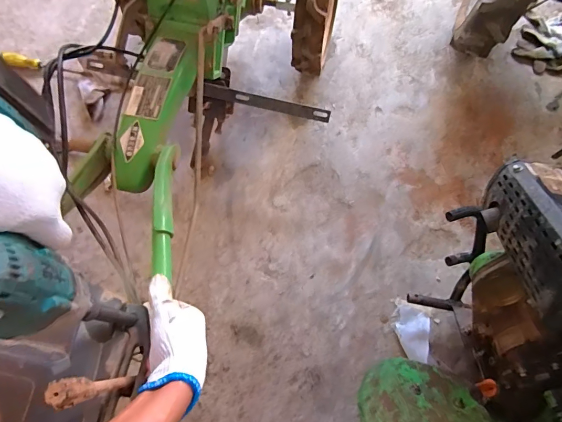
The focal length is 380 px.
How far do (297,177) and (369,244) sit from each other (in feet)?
0.81

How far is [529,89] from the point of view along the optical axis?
1021 millimetres

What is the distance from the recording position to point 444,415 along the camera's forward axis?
0.56 meters

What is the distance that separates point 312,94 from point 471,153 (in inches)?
17.79

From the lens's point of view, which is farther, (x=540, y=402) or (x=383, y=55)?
(x=383, y=55)

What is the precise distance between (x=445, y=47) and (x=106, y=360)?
1.12 metres

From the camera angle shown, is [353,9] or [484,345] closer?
[484,345]

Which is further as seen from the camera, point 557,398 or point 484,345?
point 484,345

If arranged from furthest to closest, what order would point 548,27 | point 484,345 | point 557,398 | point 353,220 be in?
point 548,27 > point 353,220 > point 484,345 > point 557,398

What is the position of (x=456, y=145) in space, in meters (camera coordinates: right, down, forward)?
(0.465, -0.174, 0.983)

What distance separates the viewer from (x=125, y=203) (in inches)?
37.66

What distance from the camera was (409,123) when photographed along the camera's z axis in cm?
100.7

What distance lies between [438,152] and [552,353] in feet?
1.88

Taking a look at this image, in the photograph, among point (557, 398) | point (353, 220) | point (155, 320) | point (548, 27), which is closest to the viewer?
point (155, 320)

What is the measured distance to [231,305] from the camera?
35.31 inches

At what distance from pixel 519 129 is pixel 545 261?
712 mm

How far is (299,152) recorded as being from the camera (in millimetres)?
996

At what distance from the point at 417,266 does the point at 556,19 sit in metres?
0.82

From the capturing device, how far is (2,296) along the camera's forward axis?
247mm

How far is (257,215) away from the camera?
3.145ft

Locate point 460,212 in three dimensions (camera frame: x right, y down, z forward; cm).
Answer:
(35.2, 0.3, 72.8)

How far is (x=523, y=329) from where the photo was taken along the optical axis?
0.59 metres

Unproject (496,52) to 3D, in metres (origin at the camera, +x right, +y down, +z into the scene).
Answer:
(0.610, -0.448, 1.045)
